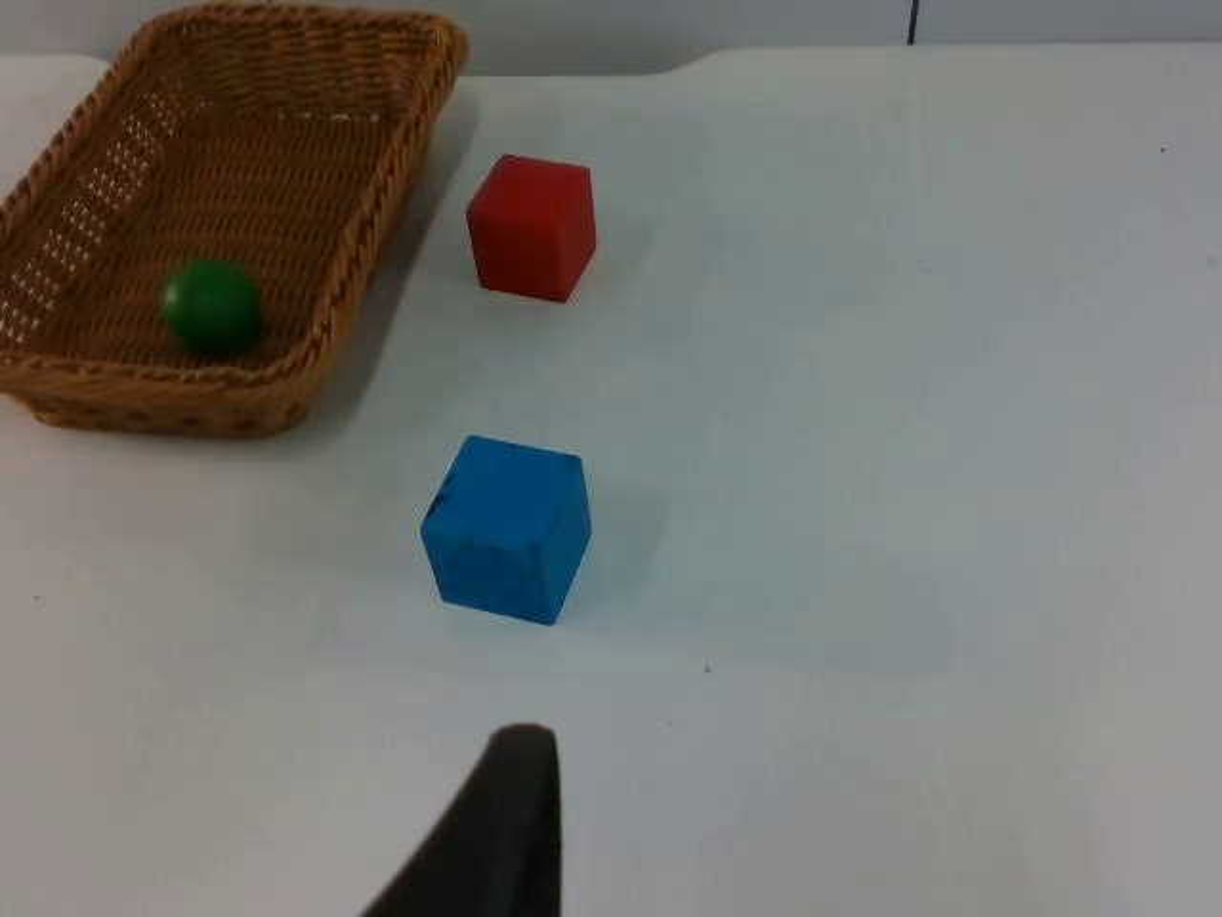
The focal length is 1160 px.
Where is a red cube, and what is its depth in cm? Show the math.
Position in the image: (531, 228)
Opposite edges: (520, 294), (542, 161)
Span in the image = √((542 - 520)² + (294 - 161)²) = 135 px
Actual span ≈ 6.6 cm
Depth = focal length × actual span / span in the image = 1160 × 6.6 / 135 = 56.7 cm
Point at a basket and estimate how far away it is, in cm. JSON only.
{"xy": [365, 230], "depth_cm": 53.4}
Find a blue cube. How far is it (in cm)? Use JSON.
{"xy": [506, 530], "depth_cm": 42.7}
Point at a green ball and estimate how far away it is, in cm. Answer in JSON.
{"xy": [212, 304], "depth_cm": 53.2}
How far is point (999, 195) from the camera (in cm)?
60.8
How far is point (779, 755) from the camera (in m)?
0.416
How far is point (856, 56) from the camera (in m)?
0.703
